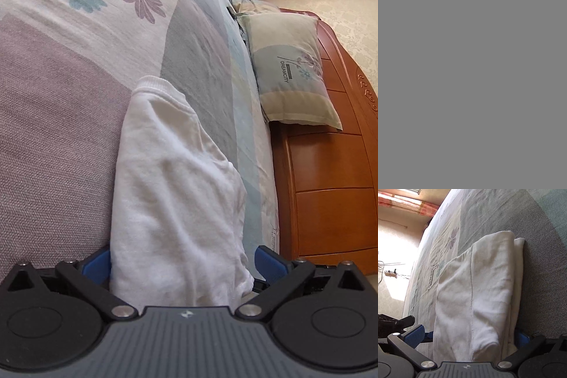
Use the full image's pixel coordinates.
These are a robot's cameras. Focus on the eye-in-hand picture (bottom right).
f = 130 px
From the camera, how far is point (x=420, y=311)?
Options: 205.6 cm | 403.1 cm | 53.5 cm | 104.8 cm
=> 53.5 cm
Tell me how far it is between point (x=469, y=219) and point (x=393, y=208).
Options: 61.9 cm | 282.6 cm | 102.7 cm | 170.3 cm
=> 282.6 cm
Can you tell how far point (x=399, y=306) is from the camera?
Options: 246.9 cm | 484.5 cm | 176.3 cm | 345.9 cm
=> 176.3 cm
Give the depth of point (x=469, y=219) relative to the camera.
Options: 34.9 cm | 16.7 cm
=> 34.9 cm
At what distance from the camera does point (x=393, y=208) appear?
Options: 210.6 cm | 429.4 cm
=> 210.6 cm
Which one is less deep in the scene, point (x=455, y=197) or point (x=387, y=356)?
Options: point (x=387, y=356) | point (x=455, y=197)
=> point (x=387, y=356)
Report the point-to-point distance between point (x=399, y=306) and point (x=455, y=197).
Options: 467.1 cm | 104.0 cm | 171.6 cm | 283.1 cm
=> 171.6 cm
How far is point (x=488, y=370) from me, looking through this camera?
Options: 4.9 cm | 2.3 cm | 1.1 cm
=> 4.9 cm
